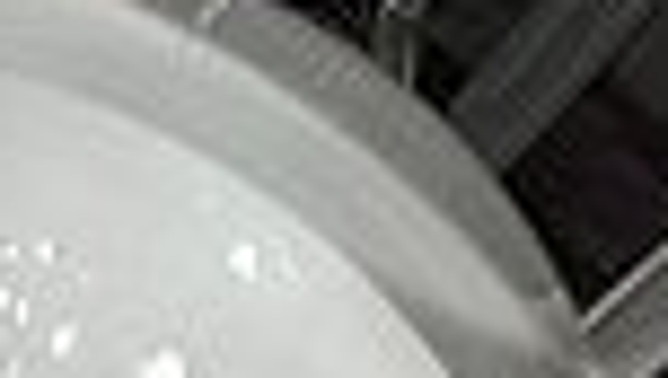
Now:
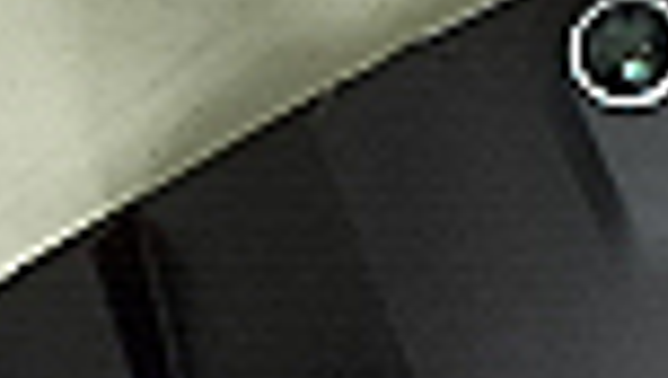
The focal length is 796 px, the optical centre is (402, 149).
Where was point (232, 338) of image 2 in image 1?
out of view
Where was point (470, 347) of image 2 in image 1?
out of view
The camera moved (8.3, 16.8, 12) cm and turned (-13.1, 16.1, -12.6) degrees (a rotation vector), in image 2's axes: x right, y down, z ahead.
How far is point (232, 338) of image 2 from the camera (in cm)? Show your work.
Same point in image 1: out of view, so can't triangulate
Depth ≈ 51.5 cm
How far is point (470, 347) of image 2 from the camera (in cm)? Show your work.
Same point in image 1: out of view, so can't triangulate
Depth ≈ 40.2 cm
